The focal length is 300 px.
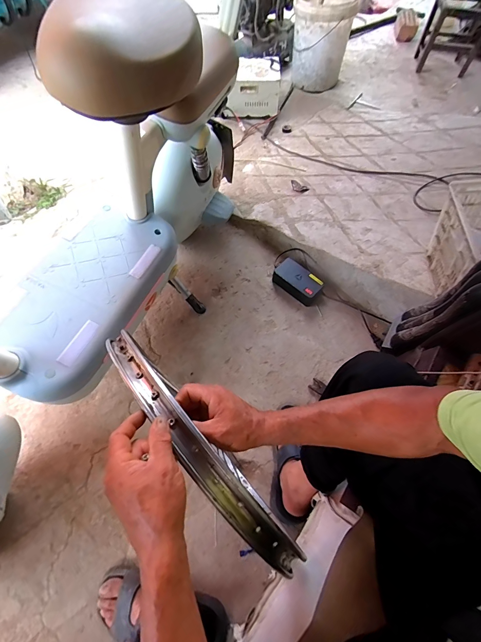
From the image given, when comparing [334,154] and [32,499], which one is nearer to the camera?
[32,499]

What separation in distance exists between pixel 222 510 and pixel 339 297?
84.3 cm

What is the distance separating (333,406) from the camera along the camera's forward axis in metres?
0.400

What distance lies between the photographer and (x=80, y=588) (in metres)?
0.686

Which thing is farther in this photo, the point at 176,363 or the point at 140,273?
the point at 176,363

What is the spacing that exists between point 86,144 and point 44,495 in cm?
154.4

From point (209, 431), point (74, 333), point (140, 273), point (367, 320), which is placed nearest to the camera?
point (209, 431)

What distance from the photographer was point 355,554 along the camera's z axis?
0.455m

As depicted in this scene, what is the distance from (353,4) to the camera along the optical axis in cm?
137.4

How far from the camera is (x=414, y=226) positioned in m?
1.022

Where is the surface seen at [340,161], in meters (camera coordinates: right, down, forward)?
(0.424, -0.677, 1.294)

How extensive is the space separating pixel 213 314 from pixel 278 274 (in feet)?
0.850

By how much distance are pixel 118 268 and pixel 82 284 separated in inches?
3.42

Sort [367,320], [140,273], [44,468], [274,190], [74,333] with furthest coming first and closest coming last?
1. [274,190]
2. [367,320]
3. [44,468]
4. [140,273]
5. [74,333]

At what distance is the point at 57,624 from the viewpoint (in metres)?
0.658

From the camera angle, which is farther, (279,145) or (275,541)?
(279,145)

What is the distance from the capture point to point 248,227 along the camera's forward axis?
1158mm

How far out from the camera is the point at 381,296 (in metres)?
0.991

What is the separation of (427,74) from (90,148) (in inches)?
72.70

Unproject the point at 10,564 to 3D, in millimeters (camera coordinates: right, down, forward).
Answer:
(-527, 556, 696)

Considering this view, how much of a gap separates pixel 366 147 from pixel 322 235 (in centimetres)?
60.9

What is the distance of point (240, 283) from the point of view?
1075 mm

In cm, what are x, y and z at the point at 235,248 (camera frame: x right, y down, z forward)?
(-2.0, -26.8, 113.3)
